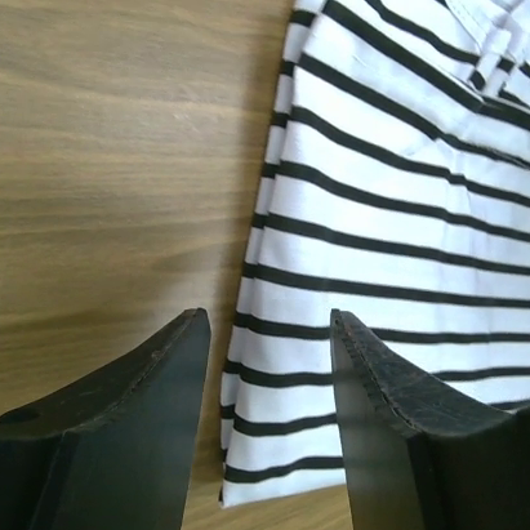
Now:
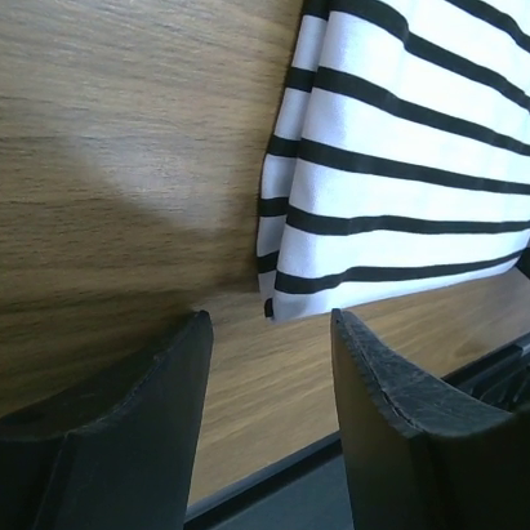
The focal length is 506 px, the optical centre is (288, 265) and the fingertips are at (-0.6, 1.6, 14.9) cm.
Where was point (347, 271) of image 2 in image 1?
[298, 463]
